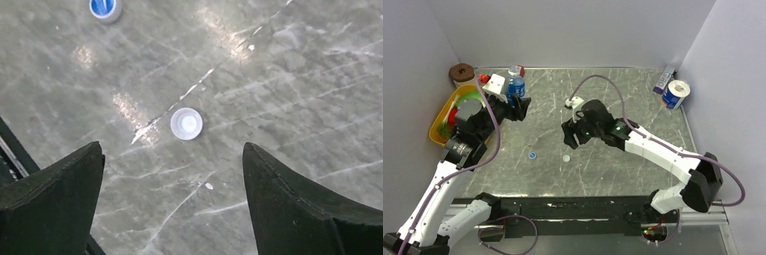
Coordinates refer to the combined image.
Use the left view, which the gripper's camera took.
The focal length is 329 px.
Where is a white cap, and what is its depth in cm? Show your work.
Pixel: (186, 123)
Opposite edges: (170, 124), (202, 124)
Apparent size = 202 - 170 = 32 px
Physical size ≈ 3.2 cm
Depth = focal length × physical size / apparent size = 329 × 3.2 / 32 = 32.9 cm
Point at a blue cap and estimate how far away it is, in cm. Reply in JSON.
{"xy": [104, 5], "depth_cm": 33.1}
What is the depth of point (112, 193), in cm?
34.5
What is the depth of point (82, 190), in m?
0.121
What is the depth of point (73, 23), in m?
0.353
